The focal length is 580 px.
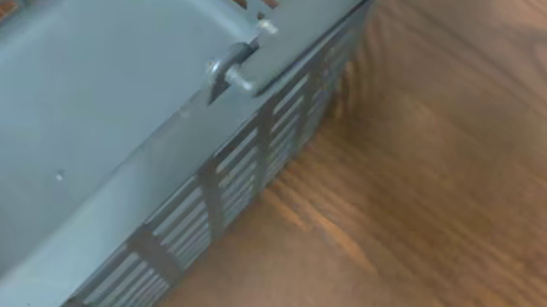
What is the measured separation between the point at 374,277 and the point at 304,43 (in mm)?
288

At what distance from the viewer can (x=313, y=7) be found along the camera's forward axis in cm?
16.7

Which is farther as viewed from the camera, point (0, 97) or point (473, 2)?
point (473, 2)

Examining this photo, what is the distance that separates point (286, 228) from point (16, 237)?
0.186 metres

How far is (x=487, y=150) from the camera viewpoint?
0.454 m

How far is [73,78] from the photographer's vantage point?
17.66 inches

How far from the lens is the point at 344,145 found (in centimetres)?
45.7

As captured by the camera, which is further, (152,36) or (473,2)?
(473,2)

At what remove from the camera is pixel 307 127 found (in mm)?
373

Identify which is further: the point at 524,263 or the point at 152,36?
the point at 152,36

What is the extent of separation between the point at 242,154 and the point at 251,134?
1.4 centimetres

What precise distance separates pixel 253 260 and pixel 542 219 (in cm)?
22.7

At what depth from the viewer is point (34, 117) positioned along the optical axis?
0.437 meters

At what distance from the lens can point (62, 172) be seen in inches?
16.66

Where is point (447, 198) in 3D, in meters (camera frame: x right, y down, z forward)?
(0.137, 0.035, 0.439)

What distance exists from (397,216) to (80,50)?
27.6 centimetres

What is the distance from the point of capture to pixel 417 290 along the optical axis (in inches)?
16.25

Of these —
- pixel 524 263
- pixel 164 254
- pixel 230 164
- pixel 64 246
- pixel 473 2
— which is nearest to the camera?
pixel 64 246

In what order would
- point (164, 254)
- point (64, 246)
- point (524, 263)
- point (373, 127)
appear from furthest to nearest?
point (373, 127) → point (524, 263) → point (164, 254) → point (64, 246)

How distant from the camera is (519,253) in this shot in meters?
0.422

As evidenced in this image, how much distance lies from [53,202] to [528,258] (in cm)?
35.0

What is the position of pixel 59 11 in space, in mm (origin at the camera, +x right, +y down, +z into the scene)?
(-167, -112, 467)

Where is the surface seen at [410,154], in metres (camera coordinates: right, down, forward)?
(0.111, 0.001, 0.454)
